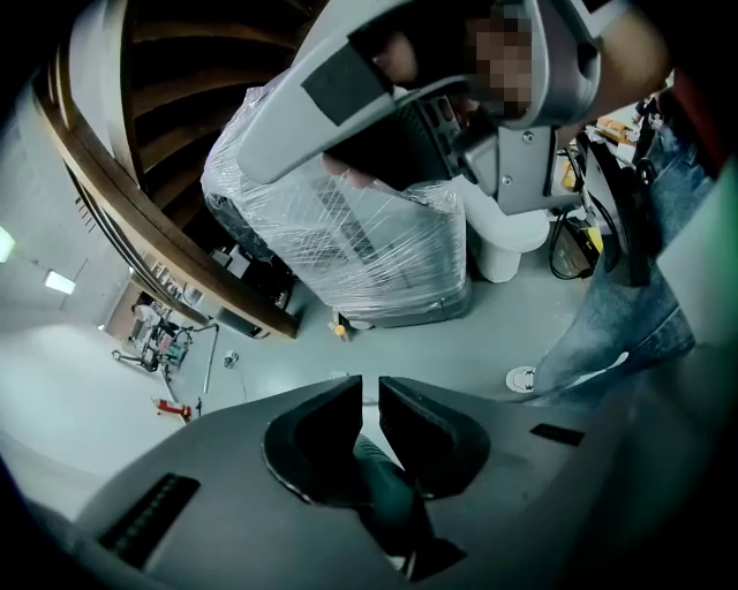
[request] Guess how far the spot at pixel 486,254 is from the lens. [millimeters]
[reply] About 913 millimeters from the camera.
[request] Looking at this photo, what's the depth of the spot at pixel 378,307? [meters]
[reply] Roughly 0.855 meters.
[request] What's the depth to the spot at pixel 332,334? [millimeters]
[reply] That's 1273 millimeters.
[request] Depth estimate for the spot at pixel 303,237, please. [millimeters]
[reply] 551 millimeters, roughly.
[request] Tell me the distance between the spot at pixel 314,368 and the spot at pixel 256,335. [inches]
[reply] Roughly 29.7 inches in a straight line.
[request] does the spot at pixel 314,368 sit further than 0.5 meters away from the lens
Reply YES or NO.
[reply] YES
